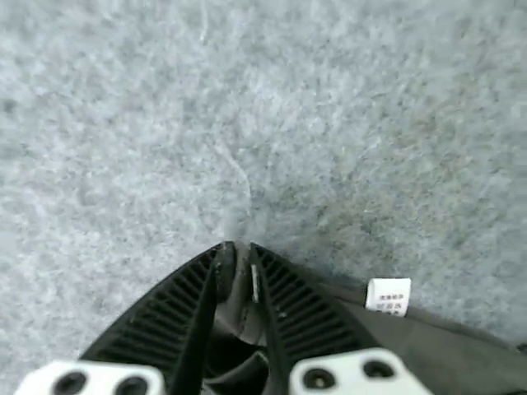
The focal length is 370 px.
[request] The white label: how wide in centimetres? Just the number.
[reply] 1.6
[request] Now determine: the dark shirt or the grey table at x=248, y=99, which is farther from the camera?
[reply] dark shirt
